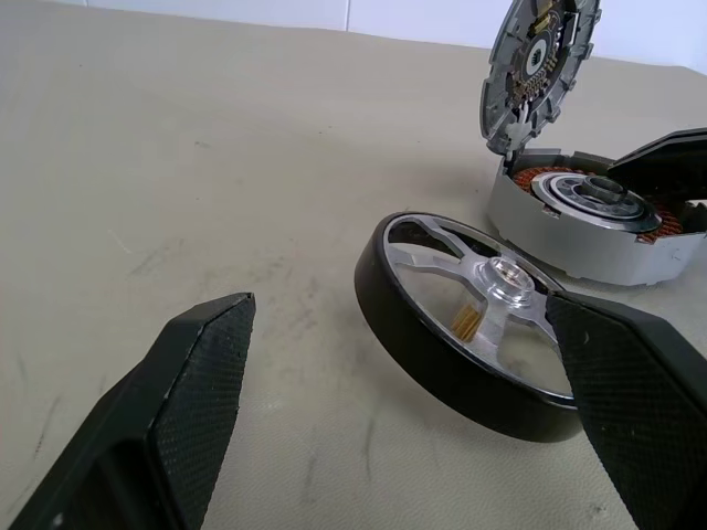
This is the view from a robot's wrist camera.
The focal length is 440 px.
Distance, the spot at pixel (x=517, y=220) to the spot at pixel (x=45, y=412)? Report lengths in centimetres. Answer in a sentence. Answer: I'd say 18.6 centimeters.
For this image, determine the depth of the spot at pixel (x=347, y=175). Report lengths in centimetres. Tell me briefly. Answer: 25.2 centimeters from the camera.
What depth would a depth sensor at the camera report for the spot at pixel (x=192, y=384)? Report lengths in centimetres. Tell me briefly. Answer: Close to 6.7 centimeters.
